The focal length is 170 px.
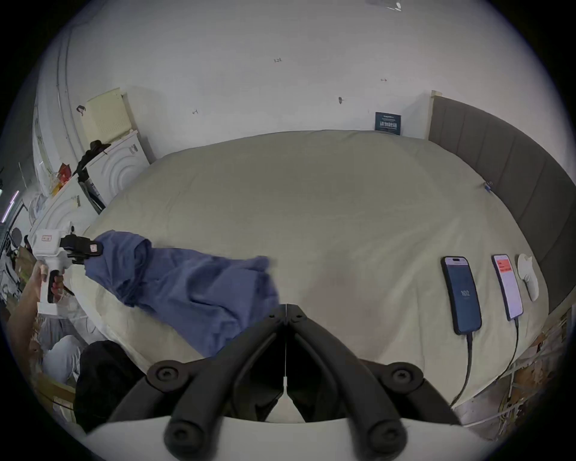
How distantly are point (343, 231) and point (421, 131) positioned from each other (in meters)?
1.105

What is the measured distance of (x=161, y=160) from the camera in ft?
3.382

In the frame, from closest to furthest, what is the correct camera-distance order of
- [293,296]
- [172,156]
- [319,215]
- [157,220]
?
1. [293,296]
2. [319,215]
3. [157,220]
4. [172,156]

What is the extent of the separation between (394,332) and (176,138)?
1.604 metres

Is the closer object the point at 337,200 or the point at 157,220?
the point at 337,200

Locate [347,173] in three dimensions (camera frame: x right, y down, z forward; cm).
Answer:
(17.1, -16.5, 45.5)

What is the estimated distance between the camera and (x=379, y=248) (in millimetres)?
273

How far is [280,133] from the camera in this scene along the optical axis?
0.917m

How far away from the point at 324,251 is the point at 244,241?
0.500 feet

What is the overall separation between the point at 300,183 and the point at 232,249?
0.249 m

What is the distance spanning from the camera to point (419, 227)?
0.941ft

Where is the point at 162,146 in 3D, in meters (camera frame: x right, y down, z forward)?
(-1.086, -0.723, 1.089)

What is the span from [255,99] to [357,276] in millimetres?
1090

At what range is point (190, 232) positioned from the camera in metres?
0.362

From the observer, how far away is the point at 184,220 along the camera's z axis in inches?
15.66

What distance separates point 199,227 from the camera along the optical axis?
1.204 feet

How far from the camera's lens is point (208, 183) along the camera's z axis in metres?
0.528

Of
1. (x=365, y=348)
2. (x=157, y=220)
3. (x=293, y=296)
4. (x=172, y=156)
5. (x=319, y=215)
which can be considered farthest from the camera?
(x=172, y=156)

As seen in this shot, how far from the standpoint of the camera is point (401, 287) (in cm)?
21.9

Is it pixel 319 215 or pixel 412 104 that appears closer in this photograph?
pixel 319 215

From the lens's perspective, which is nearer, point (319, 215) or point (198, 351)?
point (198, 351)

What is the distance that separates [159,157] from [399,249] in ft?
5.824

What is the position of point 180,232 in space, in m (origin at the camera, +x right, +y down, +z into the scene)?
(-0.265, 0.003, 0.366)
